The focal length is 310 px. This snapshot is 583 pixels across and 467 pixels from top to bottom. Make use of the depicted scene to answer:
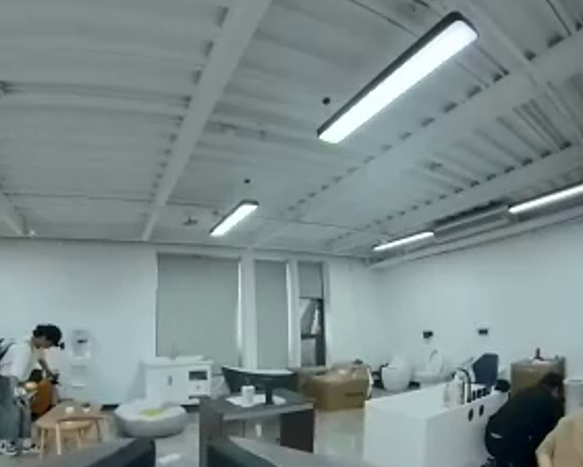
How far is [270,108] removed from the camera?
244.9 centimetres

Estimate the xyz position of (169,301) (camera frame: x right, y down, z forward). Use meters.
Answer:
(-1.987, 1.123, 4.790)

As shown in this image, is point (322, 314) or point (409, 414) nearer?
point (409, 414)

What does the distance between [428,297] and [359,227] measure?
1.95 metres

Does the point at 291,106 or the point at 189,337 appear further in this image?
the point at 189,337

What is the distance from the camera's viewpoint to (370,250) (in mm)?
6550

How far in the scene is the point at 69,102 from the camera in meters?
1.83

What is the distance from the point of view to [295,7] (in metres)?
1.62

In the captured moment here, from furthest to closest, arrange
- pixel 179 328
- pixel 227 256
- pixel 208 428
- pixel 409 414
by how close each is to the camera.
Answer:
pixel 227 256 → pixel 179 328 → pixel 409 414 → pixel 208 428

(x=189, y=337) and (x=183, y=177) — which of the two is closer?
(x=183, y=177)

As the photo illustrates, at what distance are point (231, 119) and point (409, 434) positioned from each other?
9.651 ft

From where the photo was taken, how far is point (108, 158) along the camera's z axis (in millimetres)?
2642

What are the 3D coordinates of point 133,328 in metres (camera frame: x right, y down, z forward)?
(-2.427, 1.494, 4.299)

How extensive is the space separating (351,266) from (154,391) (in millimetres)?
4752

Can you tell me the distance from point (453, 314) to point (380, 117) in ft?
13.78

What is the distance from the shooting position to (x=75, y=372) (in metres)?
3.49

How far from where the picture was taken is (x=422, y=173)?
3861 millimetres

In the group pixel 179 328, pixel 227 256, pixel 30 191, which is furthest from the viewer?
pixel 227 256

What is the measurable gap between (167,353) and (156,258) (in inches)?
64.67

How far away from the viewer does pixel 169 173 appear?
2.90m

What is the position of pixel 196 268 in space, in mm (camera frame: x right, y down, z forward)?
(-1643, 602, 5266)

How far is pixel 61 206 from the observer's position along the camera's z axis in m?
3.34

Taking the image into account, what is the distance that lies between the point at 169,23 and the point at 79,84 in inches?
30.43
